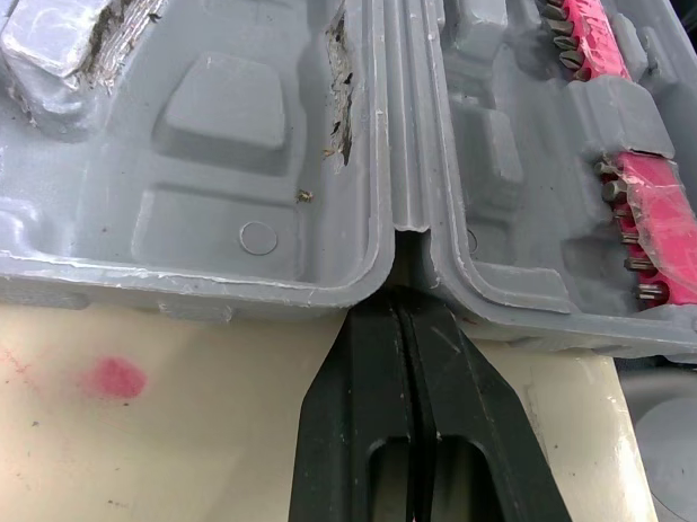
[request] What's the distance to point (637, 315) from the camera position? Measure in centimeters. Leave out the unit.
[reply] 10.9
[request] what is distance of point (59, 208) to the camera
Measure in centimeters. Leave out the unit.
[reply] 8.6
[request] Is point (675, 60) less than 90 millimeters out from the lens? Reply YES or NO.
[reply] NO
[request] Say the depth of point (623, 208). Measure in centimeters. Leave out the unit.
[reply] 11.5
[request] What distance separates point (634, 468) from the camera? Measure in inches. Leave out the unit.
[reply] 4.1
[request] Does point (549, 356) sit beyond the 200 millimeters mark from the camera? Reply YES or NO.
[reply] NO
